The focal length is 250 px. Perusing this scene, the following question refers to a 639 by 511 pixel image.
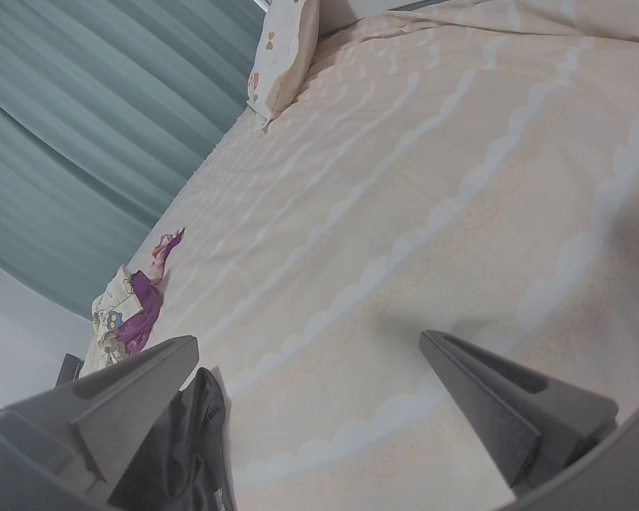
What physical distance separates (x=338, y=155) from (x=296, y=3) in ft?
1.433

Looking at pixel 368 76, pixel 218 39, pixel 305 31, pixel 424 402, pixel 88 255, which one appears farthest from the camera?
pixel 88 255

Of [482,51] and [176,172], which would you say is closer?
[482,51]

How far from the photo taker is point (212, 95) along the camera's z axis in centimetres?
120.0

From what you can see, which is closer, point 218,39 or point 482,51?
point 482,51

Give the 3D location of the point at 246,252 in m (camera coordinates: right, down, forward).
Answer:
(-0.092, -0.003, 0.305)

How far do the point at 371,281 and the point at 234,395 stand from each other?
15.7cm

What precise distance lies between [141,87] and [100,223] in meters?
1.069

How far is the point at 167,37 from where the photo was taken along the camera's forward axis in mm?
889

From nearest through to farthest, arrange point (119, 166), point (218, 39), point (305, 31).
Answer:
point (305, 31) < point (218, 39) < point (119, 166)

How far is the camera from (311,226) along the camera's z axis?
237 millimetres

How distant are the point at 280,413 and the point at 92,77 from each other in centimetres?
186.2

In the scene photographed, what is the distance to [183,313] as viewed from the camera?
35.9 centimetres

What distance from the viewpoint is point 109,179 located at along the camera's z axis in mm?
1308

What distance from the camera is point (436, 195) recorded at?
156 millimetres

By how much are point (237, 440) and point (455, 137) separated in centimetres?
29.0

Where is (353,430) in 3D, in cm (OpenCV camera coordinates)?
(2.0, 9.7, 12.5)

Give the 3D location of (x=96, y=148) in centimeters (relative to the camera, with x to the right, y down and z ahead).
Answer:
(-146.6, -64.7, 114.5)

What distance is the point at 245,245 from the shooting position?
1.033ft

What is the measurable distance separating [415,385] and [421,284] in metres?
0.054

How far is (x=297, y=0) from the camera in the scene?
0.356 m

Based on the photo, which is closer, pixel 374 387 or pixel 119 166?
pixel 374 387

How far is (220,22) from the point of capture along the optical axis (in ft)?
3.072
